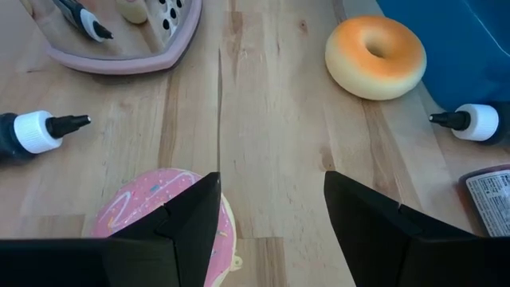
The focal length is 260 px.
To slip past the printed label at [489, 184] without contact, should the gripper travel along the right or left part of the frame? Left
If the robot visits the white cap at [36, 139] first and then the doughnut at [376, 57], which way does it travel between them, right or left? Right
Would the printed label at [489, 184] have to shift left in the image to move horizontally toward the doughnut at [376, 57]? Yes
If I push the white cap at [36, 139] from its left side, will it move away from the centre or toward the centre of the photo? Toward the centre
